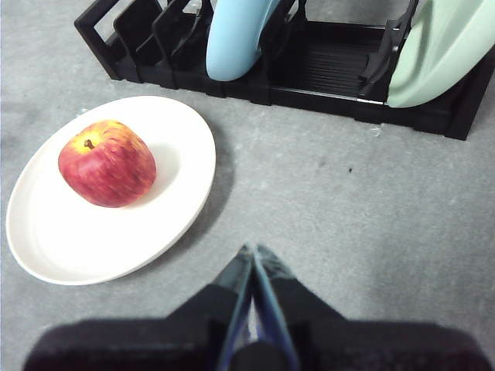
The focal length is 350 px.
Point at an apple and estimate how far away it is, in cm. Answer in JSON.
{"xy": [107, 163], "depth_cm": 27.4}
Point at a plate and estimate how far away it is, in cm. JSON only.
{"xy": [178, 181], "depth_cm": 32.5}
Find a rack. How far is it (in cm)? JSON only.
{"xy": [325, 78], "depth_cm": 35.5}
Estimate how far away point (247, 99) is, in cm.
36.6
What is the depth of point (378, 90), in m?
0.302
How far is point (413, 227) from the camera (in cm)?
25.9
